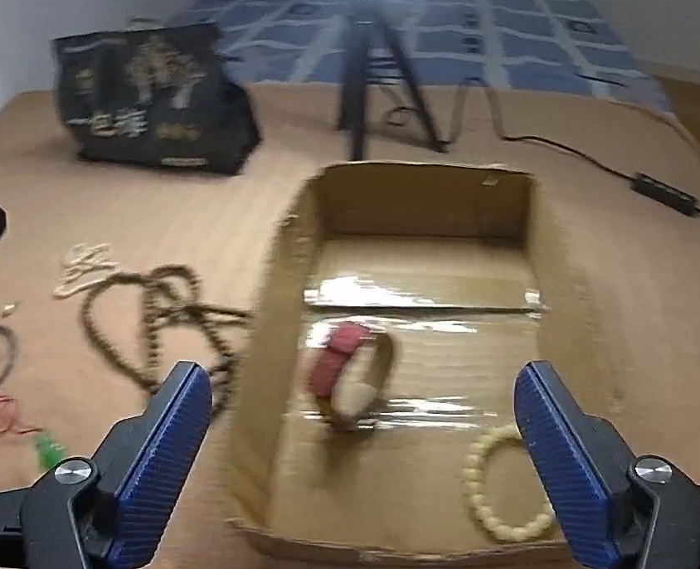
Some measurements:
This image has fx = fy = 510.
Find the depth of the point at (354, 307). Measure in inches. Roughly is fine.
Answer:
Seen from the camera, the point at (354, 307) lies at a depth of 13 in.
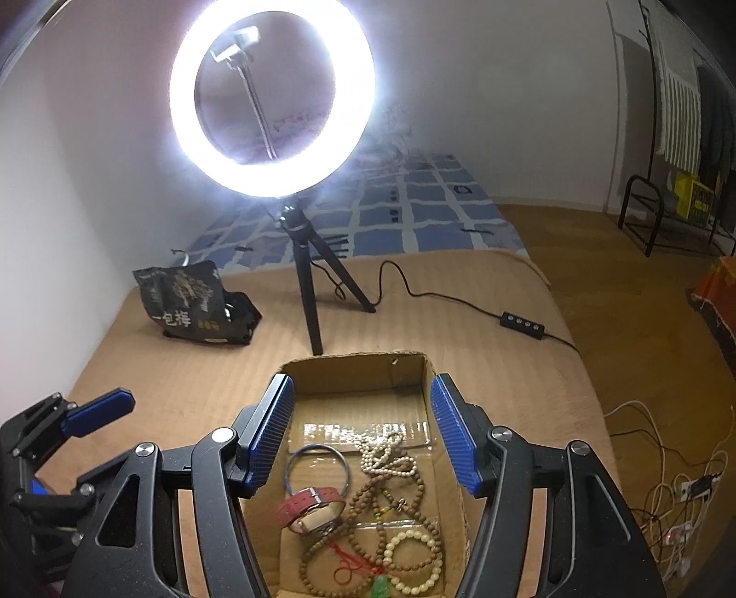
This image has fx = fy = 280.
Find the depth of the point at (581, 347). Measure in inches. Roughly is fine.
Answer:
Seen from the camera, the point at (581, 347) lies at a depth of 27 in.
